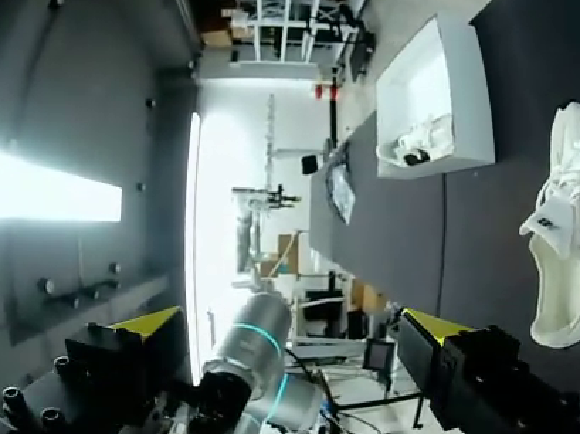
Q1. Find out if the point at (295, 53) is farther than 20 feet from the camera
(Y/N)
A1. N.

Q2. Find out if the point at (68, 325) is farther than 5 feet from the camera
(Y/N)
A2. Y.

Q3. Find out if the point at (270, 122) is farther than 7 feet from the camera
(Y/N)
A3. Y.

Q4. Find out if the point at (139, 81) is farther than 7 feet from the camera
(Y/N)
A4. Y.

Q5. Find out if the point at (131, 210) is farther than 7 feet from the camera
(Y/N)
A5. Y.

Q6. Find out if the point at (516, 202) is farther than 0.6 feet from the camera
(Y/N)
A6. Y.

